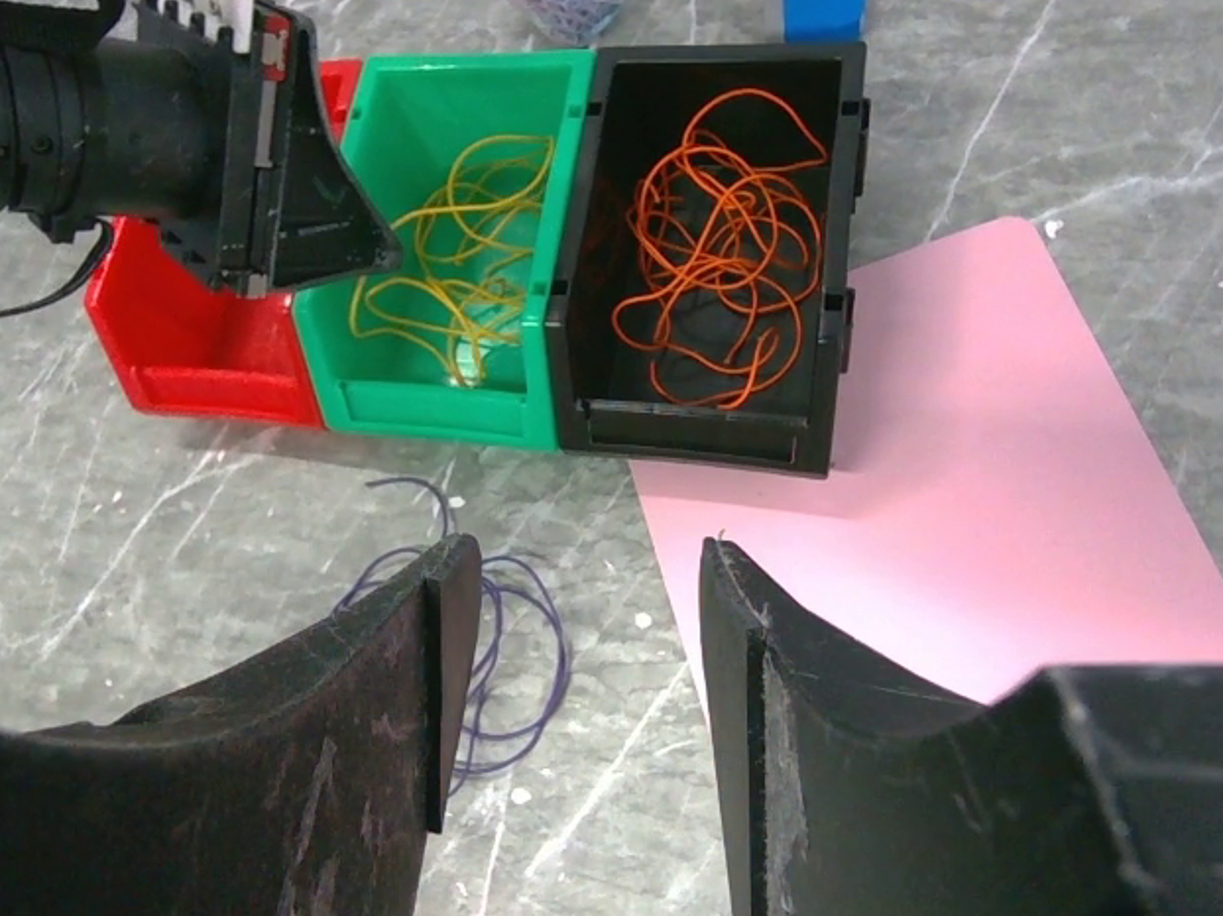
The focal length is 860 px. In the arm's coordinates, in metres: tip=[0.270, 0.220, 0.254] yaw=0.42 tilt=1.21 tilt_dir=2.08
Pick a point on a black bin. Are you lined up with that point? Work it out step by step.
Black bin: at (632, 419)
Where the gripper would land if it went straight down: (735, 672)
Gap right in the image ≈ -0.035 m
Gap up in the image ≈ 0.105 m
Image right, in the arm's axes = (cos(yaw), sin(yaw)) = (cos(0.42), sin(0.42)) = (0.913, 0.408)
Image up, in the arm's axes = (-sin(yaw), cos(yaw)) = (-0.408, 0.913)
Move = gap right × image right + gap up × image up = -0.035 × (0.913, 0.408) + 0.105 × (-0.408, 0.913) = (-0.075, 0.082) m
New position = tip + move = (0.270, 0.220) + (-0.075, 0.082) = (0.195, 0.302) m
Length of the move = √((-0.075)² + 0.082²) = 0.111 m
Lined up (within 0.02 m)? 0.111 ≥ 0.02, so no
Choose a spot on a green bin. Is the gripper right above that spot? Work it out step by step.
Green bin: at (468, 113)
Where the gripper would land if it went straight down: (735, 672)
Gap right in the image ≈ -0.118 m
Gap up in the image ≈ 0.274 m
Image right, in the arm's axes = (cos(yaw), sin(yaw)) = (cos(0.42), sin(0.42)) = (0.913, 0.408)
Image up, in the arm's axes = (-sin(yaw), cos(yaw)) = (-0.408, 0.913)
Move = gap right × image right + gap up × image up = -0.118 × (0.913, 0.408) + 0.274 × (-0.408, 0.913) = (-0.220, 0.202) m
New position = tip + move = (0.270, 0.220) + (-0.220, 0.202) = (0.050, 0.422) m
Length of the move = √((-0.220)² + 0.202²) = 0.299 m
Lined up (within 0.02 m)? 0.299 ≥ 0.02, so no
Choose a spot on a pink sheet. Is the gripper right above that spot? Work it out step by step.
Pink sheet: at (990, 547)
Where the gripper would land if it went straight down: (735, 672)
Gap right in the image ≈ 0.111 m
Gap up in the image ≈ 0.050 m
Image right, in the arm's axes = (cos(yaw), sin(yaw)) = (cos(0.42), sin(0.42)) = (0.913, 0.408)
Image up, in the arm's axes = (-sin(yaw), cos(yaw)) = (-0.408, 0.913)
Move = gap right × image right + gap up × image up = 0.111 × (0.913, 0.408) + 0.050 × (-0.408, 0.913) = (0.081, 0.091) m
New position = tip + move = (0.270, 0.220) + (0.081, 0.091) = (0.351, 0.311) m
Length of the move = √(0.081² + 0.091²) = 0.122 m
Lined up (within 0.02 m)? 0.122 ≥ 0.02, so no
